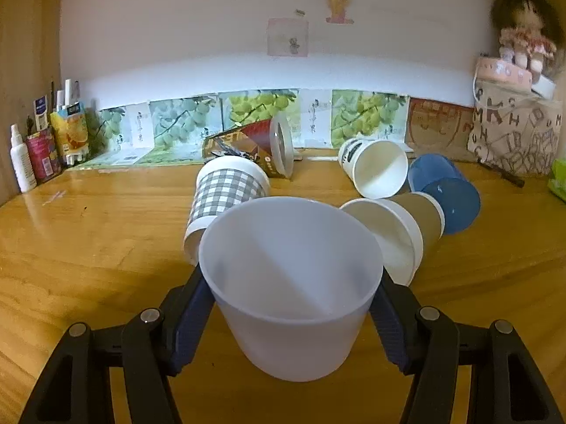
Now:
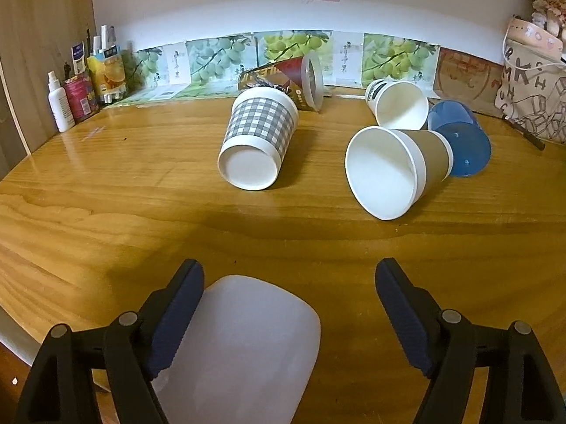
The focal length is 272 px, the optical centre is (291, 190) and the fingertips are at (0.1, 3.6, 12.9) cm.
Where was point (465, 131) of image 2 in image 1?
[452, 186]
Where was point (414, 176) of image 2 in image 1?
[412, 250]
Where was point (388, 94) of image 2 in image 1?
[365, 155]
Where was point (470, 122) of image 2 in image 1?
[456, 176]
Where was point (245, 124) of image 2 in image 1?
[212, 202]
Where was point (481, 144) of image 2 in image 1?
[469, 197]
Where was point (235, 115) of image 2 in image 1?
[200, 189]
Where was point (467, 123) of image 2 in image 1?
[454, 178]
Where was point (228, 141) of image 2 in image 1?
[194, 223]
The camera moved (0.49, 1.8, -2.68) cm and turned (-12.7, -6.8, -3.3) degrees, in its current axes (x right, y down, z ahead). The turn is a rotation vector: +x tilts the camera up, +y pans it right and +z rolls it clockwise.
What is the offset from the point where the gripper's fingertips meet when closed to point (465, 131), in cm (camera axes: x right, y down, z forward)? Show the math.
In image 1: (452, 186)
Lens distortion: too large to triangulate
Depth ≈ 22.2 cm
Right of the camera ≈ 17.2 cm
Down from the camera ≈ -5.8 cm
Offset = (right, down, depth) - fingertips = (17.2, -5.8, 22.2) - (0.1, 3.6, 12.9) = (17.1, -9.4, 9.3) cm
Between the fingers? no
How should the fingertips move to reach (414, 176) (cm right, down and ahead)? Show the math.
In image 1: (412, 250)
Lens distortion: large, but it has little effect on this depth
Without the rotation = (412, 250) rotated by (12.7, 6.8, 3.3) degrees = (447, 198)
Shift in x = 447 - 414 = 33 px
Pixels from centre = 447 - 291 = 156 px
Depth = (focal length × move right - pixels from centre × move ahead) / shift = (272 × 0.49 - 156 × (-2.68)) / 33 = (133.28 - (-418.08)) / 33 = 551.36 / 33 = 16.7 cm
Right of the camera ≈ 8.2 cm
Down from the camera ≈ -0.9 cm
Offset = (right, down, depth) - fingertips = (8.2, -0.9, 16.7) - (0.1, 3.6, 12.9) = (8.1, -4.5, 3.8) cm
Between the fingers? no
